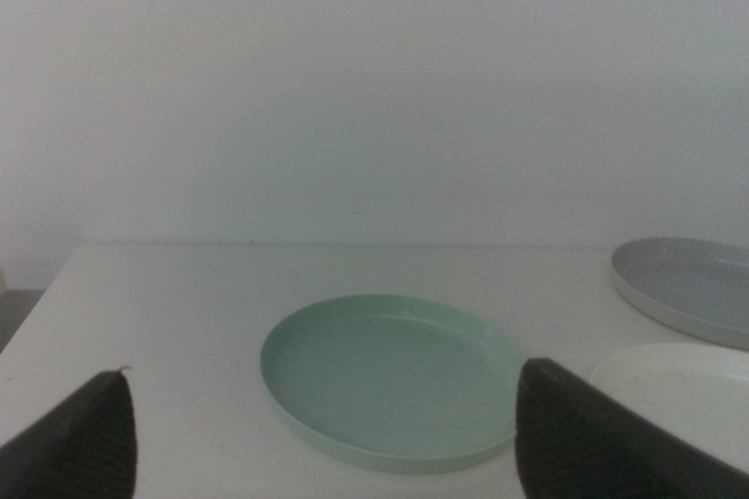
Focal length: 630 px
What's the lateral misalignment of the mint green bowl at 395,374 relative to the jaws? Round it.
0.06 metres to the right.
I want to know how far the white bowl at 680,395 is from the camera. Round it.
0.43 metres.
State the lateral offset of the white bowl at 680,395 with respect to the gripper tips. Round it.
0.25 metres to the right.
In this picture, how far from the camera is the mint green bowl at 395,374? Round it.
0.44 metres.
